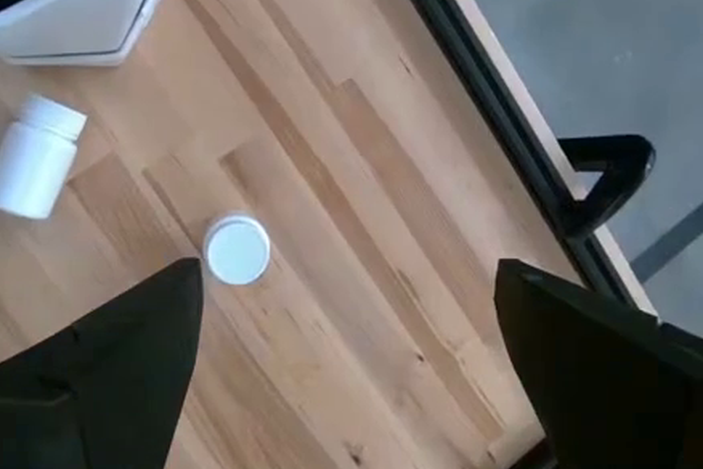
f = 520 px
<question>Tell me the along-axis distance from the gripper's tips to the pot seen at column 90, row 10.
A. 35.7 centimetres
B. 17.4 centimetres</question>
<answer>B.</answer>
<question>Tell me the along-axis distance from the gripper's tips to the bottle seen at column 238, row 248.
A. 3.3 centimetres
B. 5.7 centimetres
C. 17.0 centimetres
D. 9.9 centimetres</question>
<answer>C.</answer>
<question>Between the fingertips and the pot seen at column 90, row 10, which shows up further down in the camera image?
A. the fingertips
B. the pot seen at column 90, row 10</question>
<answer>A.</answer>
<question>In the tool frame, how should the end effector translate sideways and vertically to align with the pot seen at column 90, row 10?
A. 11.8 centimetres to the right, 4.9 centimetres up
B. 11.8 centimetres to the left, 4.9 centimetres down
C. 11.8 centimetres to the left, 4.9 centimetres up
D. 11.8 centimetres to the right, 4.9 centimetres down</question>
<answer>C.</answer>
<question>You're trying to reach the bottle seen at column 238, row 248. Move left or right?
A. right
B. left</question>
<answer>B.</answer>
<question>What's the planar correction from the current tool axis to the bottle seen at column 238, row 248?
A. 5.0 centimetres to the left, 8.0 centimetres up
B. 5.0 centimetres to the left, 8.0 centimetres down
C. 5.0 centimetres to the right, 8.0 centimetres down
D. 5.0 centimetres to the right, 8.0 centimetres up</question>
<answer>B.</answer>
